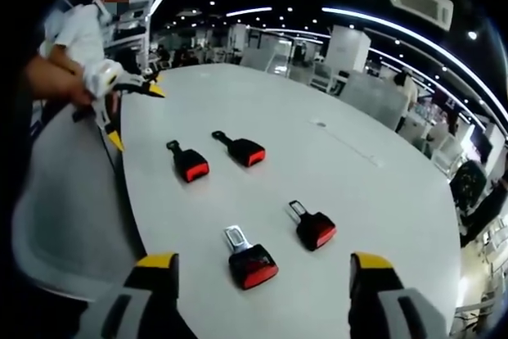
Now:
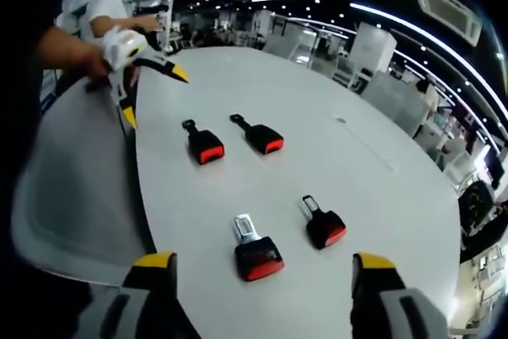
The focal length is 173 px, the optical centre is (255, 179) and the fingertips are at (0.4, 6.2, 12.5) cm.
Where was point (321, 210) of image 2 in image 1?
[308, 213]
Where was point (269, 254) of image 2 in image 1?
[262, 260]
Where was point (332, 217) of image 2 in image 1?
[321, 218]
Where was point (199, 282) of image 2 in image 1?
[197, 294]
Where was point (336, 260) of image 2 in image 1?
[329, 259]
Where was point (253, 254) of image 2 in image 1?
[246, 262]
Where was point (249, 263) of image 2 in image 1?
[244, 271]
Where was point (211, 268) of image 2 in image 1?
[207, 280]
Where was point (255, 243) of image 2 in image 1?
[247, 251]
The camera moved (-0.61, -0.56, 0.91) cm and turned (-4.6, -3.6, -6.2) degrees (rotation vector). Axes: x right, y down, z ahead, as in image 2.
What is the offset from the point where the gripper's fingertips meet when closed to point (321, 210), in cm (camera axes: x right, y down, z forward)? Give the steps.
Match in image 1: (308, 213)
Lens distortion: small
Corrected for the turn = (308, 213) rotated by (4.6, 3.6, 6.2) degrees = (316, 205)
Parallax in x = 316 - 321 = -5 px, too small to triangulate
Depth ≈ 25.7 cm
Right of the camera ≈ 10.3 cm
Down from the camera ≈ 5.0 cm
From the fingertips = (right, down, depth) - fingertips = (10.3, 5.0, 25.7) - (0.4, 6.2, 12.5) = (9.9, -1.2, 13.2) cm
Would the fingertips close on that exact spot? no
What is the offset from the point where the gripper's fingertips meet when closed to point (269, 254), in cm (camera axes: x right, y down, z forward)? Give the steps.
Match in image 1: (262, 260)
Lens distortion: small
Corrected for the turn = (262, 260) rotated by (4.6, 3.6, 6.2) degrees = (265, 245)
Parallax in y = 245 - 254 = -9 px, too small to triangulate
Depth ≈ 19.0 cm
Right of the camera ≈ 1.6 cm
Down from the camera ≈ 8.8 cm
From the fingertips = (right, down, depth) - fingertips = (1.6, 8.8, 19.0) - (0.4, 6.2, 12.5) = (1.2, 2.6, 6.5) cm
Would the fingertips close on that exact spot? no
